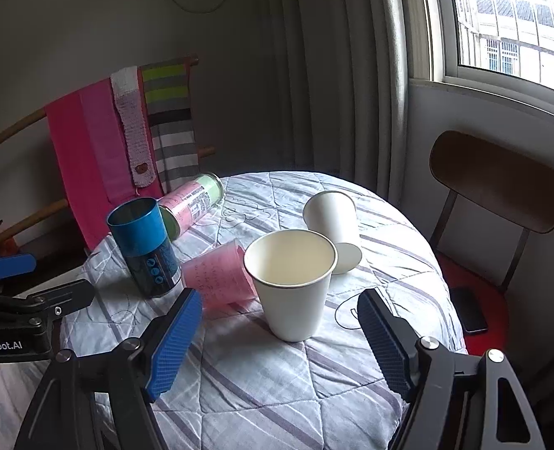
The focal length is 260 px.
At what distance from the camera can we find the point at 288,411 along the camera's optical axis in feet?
0.532

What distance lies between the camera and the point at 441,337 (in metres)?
0.216

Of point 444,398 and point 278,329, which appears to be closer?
point 444,398

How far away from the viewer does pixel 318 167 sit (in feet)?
3.977

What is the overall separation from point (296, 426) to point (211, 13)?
168.4cm

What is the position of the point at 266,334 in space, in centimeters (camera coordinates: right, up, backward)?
(-1.0, -10.4, -23.0)

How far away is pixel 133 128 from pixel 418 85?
1.129 m

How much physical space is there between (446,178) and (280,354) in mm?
689

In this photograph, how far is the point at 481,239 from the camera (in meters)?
0.611

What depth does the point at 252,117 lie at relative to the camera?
57.13 inches

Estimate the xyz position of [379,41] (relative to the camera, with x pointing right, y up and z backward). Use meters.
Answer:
(0.320, 0.575, -0.607)

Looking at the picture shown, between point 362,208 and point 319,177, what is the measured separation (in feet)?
0.498

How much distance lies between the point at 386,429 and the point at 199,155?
1197 millimetres

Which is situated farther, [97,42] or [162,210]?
[97,42]

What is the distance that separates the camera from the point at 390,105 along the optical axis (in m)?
0.707

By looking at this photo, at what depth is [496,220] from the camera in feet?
1.807

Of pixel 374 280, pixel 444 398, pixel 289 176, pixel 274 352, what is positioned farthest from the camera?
pixel 289 176

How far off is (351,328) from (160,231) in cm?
22.5

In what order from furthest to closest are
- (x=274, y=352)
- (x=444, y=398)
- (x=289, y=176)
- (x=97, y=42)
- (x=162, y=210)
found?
(x=97, y=42) > (x=289, y=176) > (x=162, y=210) > (x=274, y=352) > (x=444, y=398)

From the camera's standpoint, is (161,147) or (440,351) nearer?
(440,351)

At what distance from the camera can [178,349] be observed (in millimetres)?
87

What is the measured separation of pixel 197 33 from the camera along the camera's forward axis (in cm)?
109.2

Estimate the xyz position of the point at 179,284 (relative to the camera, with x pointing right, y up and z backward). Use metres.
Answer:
(-0.123, -0.075, -0.301)
